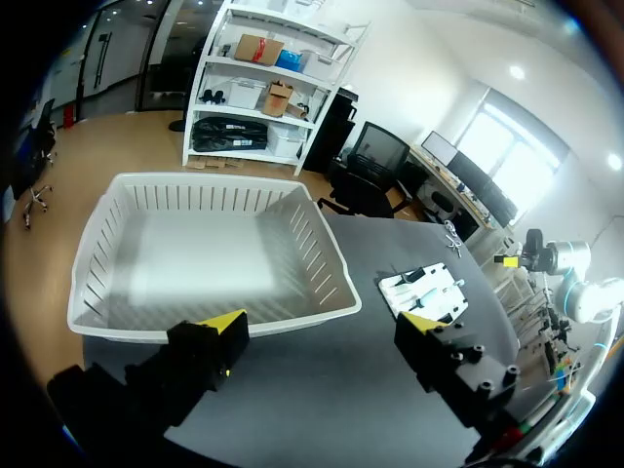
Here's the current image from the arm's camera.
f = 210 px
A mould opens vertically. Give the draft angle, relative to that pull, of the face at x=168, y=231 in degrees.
84
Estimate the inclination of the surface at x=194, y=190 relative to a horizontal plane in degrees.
85
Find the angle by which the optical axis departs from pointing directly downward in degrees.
50
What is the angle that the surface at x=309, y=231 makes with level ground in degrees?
79
